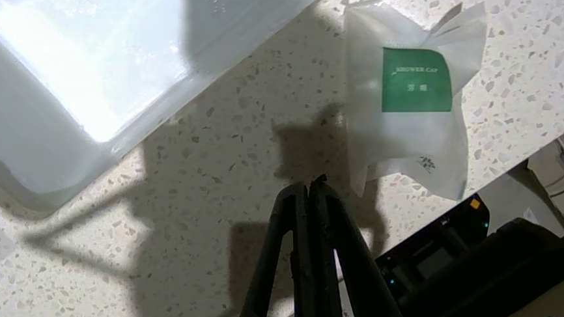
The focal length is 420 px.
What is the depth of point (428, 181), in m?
0.203
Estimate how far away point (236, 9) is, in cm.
30.2
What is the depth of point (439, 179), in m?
0.198
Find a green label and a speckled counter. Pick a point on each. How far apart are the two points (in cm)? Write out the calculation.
Green label: at (417, 81), depth ≈ 17.8 cm
Speckled counter: at (51, 303), depth ≈ 23.6 cm
Difference in the image plane ≈ 21.4 cm
Depth difference = 23.6 - 17.8 = 5.8 cm
Straight-line distance = sqrt(difference in the image plane^2 + depth difference^2) = sqrt(21.4^2 + 5.8^2) = 22.2 cm
